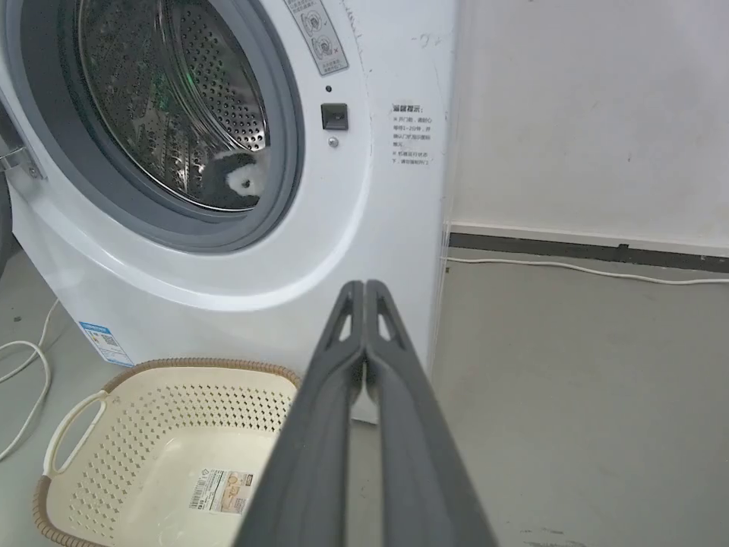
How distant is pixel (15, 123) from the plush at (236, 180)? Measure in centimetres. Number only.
26.7
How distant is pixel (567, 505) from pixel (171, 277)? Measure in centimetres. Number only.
63.5
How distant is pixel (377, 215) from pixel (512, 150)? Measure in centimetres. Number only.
57.2
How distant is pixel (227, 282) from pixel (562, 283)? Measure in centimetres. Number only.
71.3
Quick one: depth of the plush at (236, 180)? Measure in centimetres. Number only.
58.6
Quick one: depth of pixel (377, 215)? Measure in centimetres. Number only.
35.7
